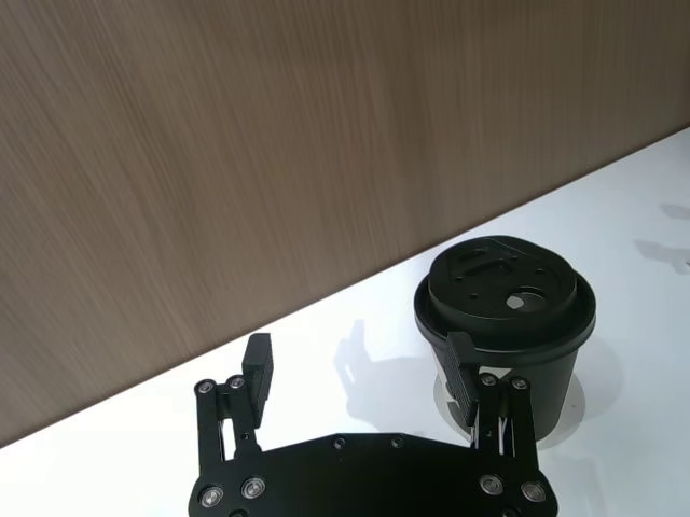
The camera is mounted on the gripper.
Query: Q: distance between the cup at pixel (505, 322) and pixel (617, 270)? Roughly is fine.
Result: My estimate is 24 cm.
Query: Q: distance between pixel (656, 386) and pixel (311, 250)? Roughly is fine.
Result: My estimate is 28 cm.
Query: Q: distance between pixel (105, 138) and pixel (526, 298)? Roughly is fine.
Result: My estimate is 29 cm.
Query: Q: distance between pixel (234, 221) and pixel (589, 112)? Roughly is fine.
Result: My estimate is 43 cm.
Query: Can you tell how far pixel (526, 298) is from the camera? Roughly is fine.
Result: 20 cm, roughly.
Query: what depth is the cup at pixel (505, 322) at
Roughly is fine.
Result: The depth is 19 cm.
